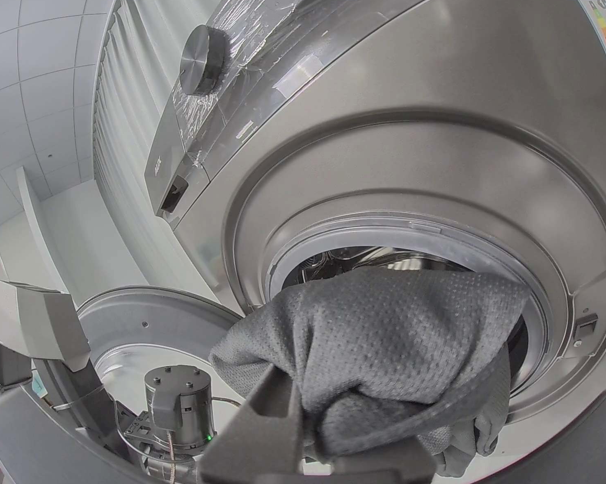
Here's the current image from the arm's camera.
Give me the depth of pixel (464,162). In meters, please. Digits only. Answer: 0.094
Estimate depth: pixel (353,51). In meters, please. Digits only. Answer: 0.085
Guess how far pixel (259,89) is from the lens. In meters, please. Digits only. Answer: 0.124
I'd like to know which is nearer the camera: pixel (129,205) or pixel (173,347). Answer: pixel (173,347)
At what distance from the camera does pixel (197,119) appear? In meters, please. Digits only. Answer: 0.161
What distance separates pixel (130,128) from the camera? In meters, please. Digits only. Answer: 1.241
